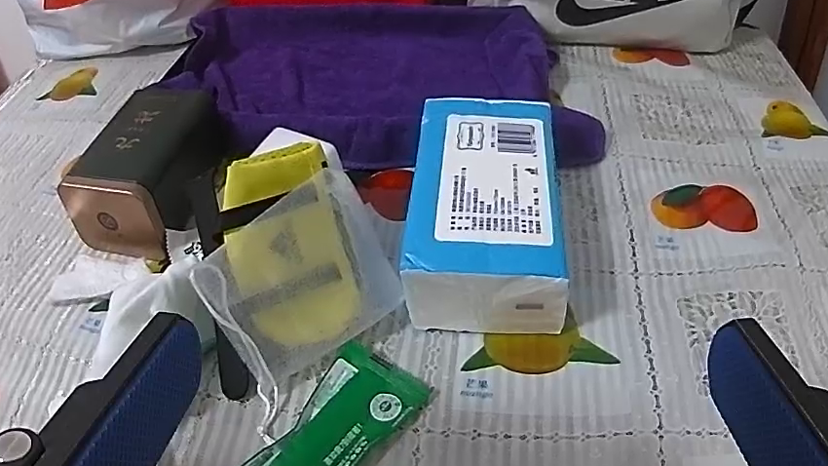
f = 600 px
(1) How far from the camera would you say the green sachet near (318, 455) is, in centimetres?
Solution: About 26.9 centimetres.
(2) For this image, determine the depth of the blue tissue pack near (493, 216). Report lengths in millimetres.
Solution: About 332 millimetres.
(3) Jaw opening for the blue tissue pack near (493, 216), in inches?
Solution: About 3.4 inches.
